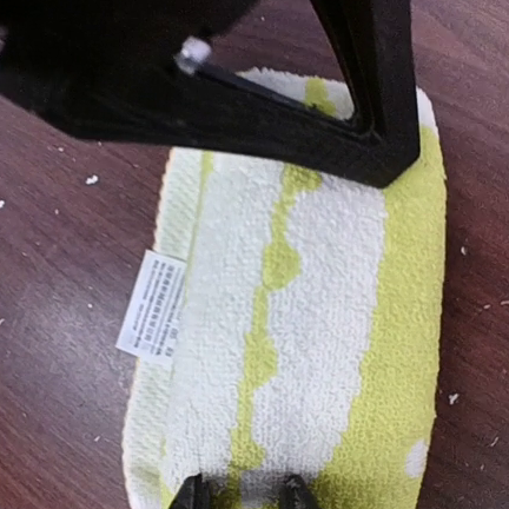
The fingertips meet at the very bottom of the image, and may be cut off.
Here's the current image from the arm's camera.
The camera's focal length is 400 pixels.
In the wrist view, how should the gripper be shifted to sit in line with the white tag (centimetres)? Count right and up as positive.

-2.8, +2.6

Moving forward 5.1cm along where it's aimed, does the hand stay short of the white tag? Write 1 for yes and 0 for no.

0

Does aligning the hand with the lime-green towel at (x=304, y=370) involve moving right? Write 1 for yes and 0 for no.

1

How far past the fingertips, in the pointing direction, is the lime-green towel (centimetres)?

1.1

